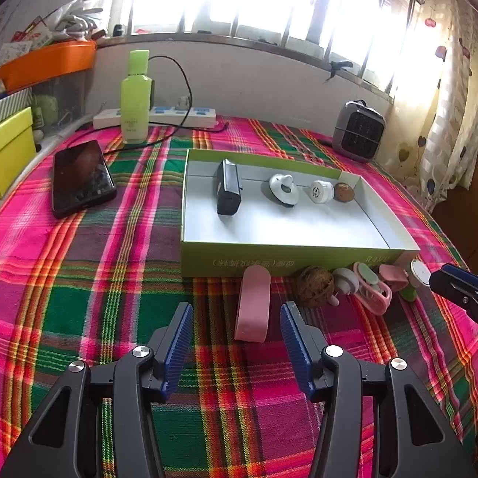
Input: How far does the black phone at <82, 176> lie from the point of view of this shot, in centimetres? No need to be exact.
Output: Roughly 21 centimetres from the viewpoint.
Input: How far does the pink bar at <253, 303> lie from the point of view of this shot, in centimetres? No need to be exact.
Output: Roughly 13 centimetres from the viewpoint.
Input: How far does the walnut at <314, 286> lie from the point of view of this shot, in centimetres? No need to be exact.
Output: Roughly 15 centimetres from the viewpoint.
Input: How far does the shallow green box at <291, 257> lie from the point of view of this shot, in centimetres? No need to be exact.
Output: Roughly 16 centimetres from the viewpoint.
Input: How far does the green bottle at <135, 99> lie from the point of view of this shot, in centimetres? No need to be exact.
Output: Roughly 26 centimetres from the viewpoint.
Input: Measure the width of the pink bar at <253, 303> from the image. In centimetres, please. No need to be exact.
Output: 2 centimetres wide.
